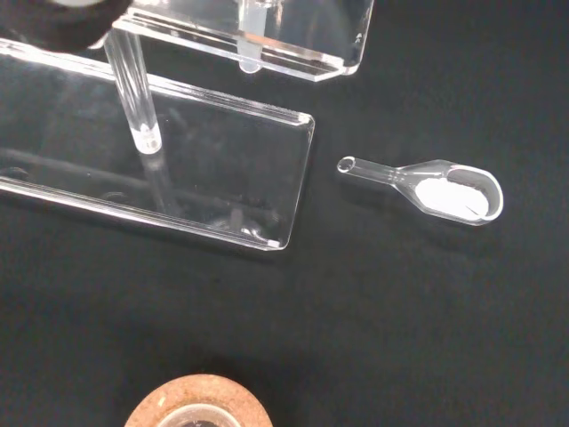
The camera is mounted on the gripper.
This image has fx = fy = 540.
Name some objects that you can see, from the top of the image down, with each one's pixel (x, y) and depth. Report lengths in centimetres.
1. clear plastic tube: [123, 49]; 24.3 cm
2. glass weighing scoop: [471, 196]; 34.8 cm
3. white powder: [467, 203]; 34.7 cm

